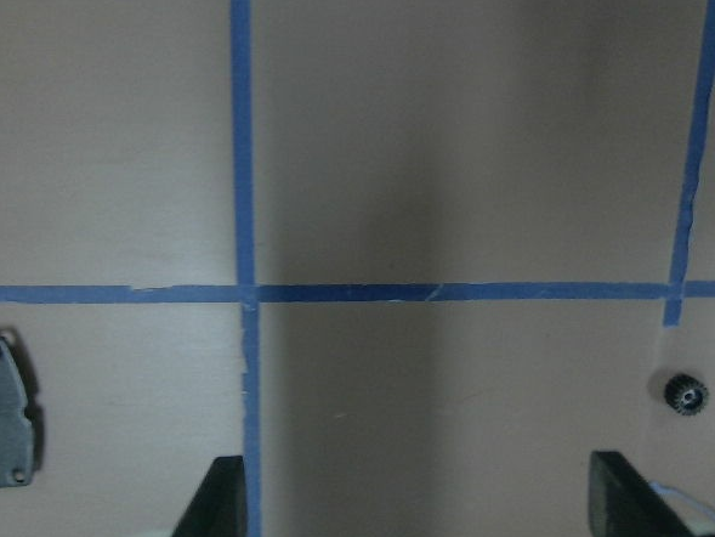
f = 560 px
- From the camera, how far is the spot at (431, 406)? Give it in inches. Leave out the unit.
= 13.0
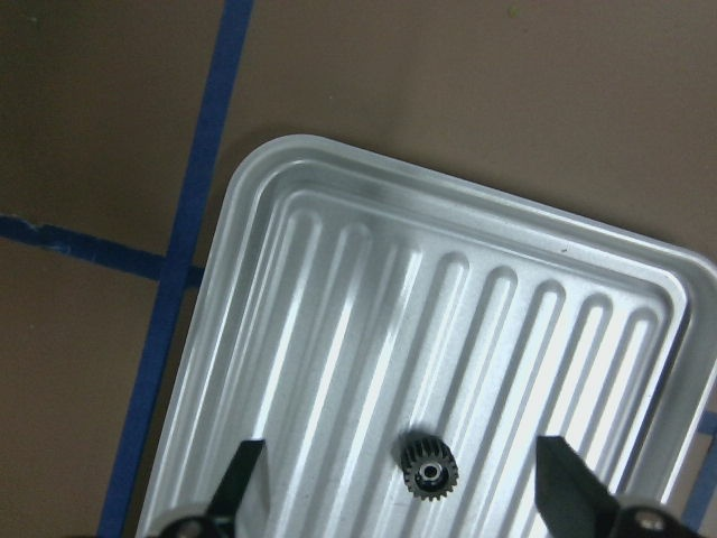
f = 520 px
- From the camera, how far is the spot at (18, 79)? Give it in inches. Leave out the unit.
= 7.4
